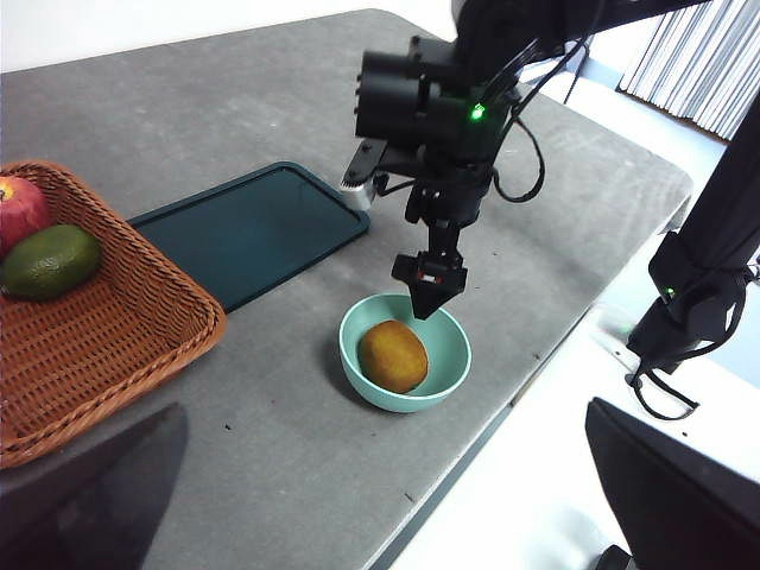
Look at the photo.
[request] From the camera's view, which side of the brownish-orange fruit should I push, left or right, to slide it toward the green fruit at [46, 261]?
[reply] right
[request] If the goal is to get the wicker basket at [107, 343] nearer the photo's vertical midline, should I tap its right or left side?
[reply] left
[request] Nudging the green fruit at [46, 261] sideways with fingers on its right side in the camera's view: away from the gripper or toward the gripper?
[reply] away from the gripper
[request] If this photo were rotated 180 degrees, which would then sit nearer the top edge, the green fruit at [46, 261] or the brownish-orange fruit?
[reply] the brownish-orange fruit
[request] If a grasp were aimed at the exact centre of this view, on which side of the gripper would the wicker basket at [107, 343] be, right or left?
[reply] left
